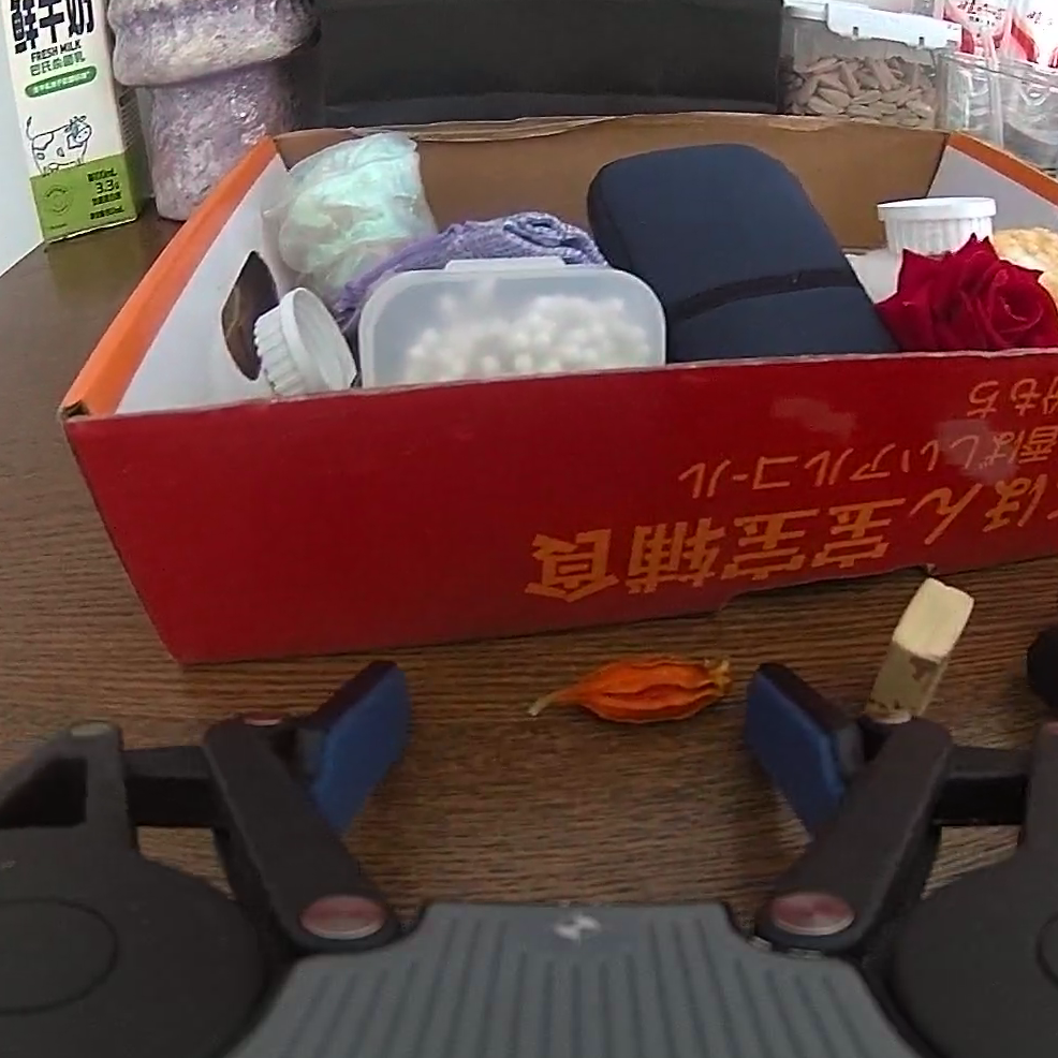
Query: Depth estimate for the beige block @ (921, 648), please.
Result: 14.1 centimetres
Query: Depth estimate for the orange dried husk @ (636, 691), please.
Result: 15.9 centimetres
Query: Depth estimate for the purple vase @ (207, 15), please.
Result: 35.8 centimetres
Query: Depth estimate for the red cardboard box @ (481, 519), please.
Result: 15.6 centimetres
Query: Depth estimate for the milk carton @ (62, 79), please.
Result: 38.6 centimetres
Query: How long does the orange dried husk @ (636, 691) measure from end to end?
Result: 3.7 centimetres
